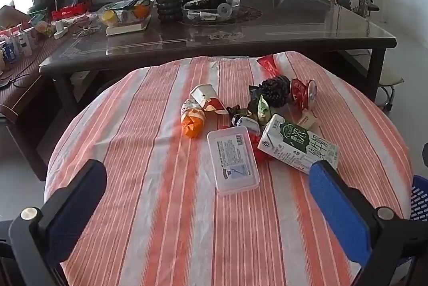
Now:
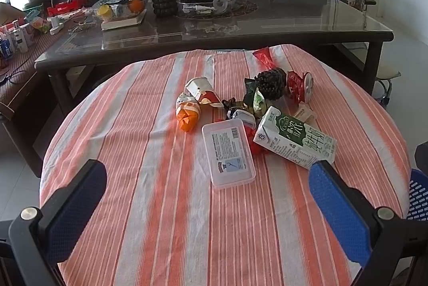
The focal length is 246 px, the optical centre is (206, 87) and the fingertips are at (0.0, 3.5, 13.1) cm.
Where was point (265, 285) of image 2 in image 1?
out of view
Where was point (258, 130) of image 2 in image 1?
[263, 137]
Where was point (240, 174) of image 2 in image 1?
[245, 180]
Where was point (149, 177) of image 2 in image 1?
[154, 182]
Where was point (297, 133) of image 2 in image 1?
[301, 140]
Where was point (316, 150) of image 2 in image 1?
[320, 157]
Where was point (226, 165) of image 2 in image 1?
[231, 171]
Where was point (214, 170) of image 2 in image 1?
[219, 177]
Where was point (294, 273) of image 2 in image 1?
[297, 278]
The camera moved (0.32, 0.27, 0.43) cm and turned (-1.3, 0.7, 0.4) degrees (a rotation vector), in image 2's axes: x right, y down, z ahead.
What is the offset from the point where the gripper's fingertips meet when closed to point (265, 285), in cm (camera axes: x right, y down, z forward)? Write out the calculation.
Same point in image 1: out of view, so can't triangulate
Depth by eye ~ 19.4 cm
Right of the camera ~ 6.4 cm
Down from the camera ~ 21.2 cm
From the fingertips = (right, down, depth) - fingertips = (6.4, 21.2, 19.4) - (0.0, 3.5, 13.1) = (6.4, 17.7, 6.3) cm
Is that point where the fingertips would close? no
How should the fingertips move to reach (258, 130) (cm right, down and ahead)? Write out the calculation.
Same point in image 1: (263, 137)
Lens distortion: small
With the camera's turn undone = (263, 137) rotated by (1.3, -0.7, -0.4) degrees = (260, 131)
Disparity in x = 260 - 258 = 2 px, too small to triangulate
Depth by eye ~ 32.4 cm
Right of the camera ~ 7.1 cm
Down from the camera ~ 5.8 cm
From the fingertips = (right, down, depth) - fingertips = (7.1, 5.8, 32.4) - (0.0, 3.5, 13.1) = (7.1, 2.3, 19.3) cm
Is that point where the fingertips would close? no
